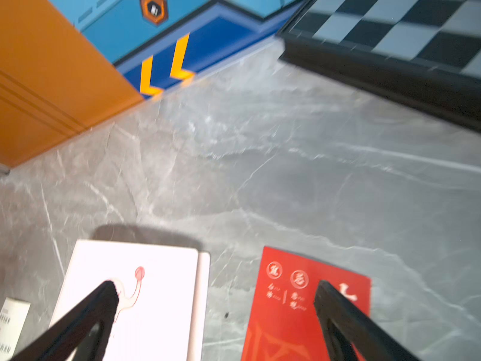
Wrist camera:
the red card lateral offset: 6.2 cm right
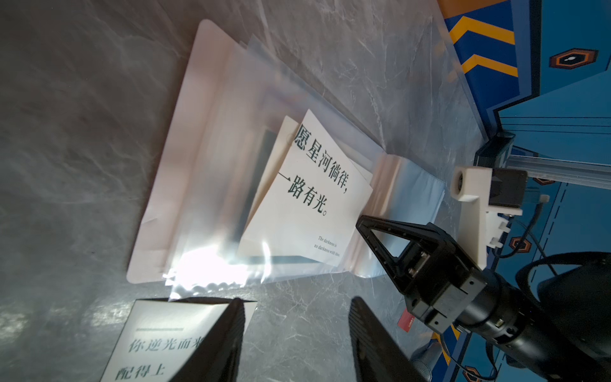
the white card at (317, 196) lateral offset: 1.5 cm right
